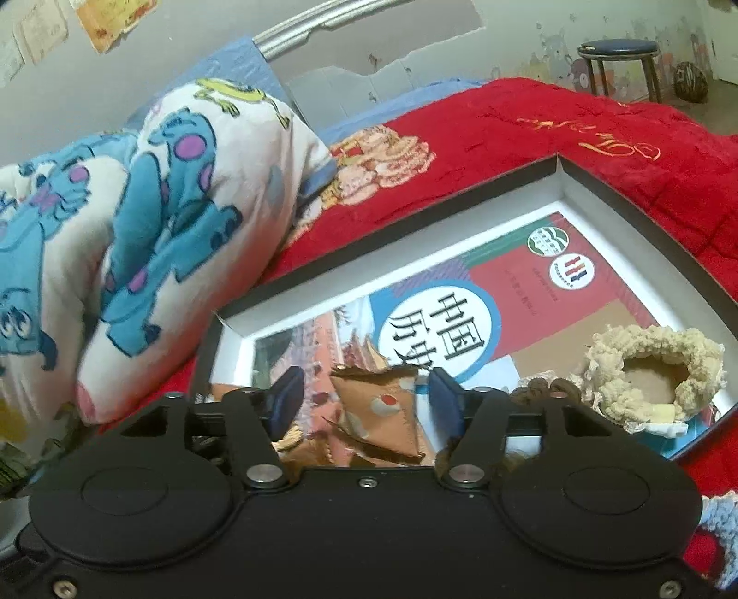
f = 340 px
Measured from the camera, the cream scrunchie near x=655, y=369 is 12.1cm away.
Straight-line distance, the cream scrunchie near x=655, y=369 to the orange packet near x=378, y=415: 14.1cm.
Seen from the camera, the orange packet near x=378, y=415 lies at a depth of 15.0cm.
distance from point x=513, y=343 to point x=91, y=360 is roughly 42.4cm
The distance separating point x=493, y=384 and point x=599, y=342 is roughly 6.0cm.
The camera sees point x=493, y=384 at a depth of 16.8cm.
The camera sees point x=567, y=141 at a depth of 28.8cm.
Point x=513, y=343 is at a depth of 17.9cm.
